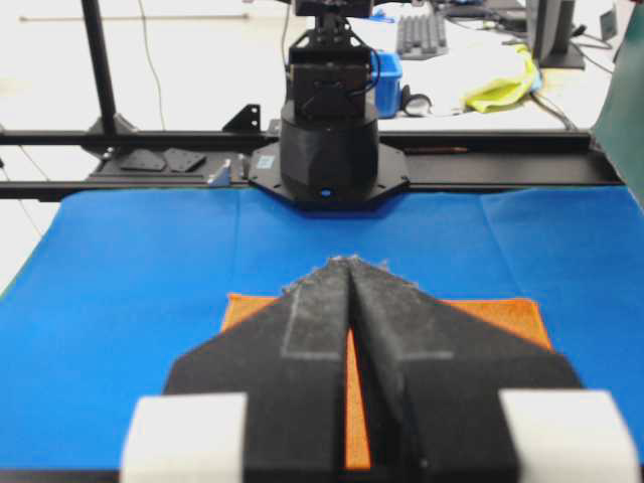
(1) Point <73, 311>: more than 27 centimeters from the lens or not?
Solution: yes
(2) Are the camera and point <115, 191> separated by more than 170 centimeters?
Solution: no
(3) What's the distance to point <168, 184> from the camera position? Round it.
Solution: Roughly 82 centimeters.
(4) Range to point <154, 388>? Round it.
Solution: 52 centimeters.
(5) Give me the depth of point <107, 371>. Round it.
Solution: Looks like 54 centimeters.
(6) Tell me the distance from the camera to point <110, 379>. Round it.
Solution: 53 centimeters or so.
